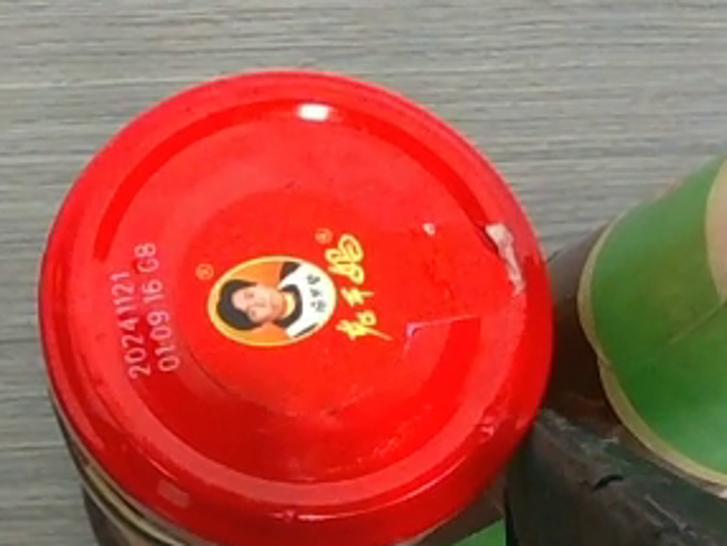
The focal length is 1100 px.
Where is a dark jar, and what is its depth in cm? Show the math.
Pixel: (296, 270)
Edge pixels: (72, 446), (510, 194)
Size in pixels = √((510 − 72)² + (446 − 194)²) = 505 px
True size ≈ 6.5 cm
Depth = focal length × true size / size in pixels = 1100 × 6.5 / 505 = 14.2 cm
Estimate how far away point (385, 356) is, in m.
0.14
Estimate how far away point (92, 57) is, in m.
0.30
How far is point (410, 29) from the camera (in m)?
0.31
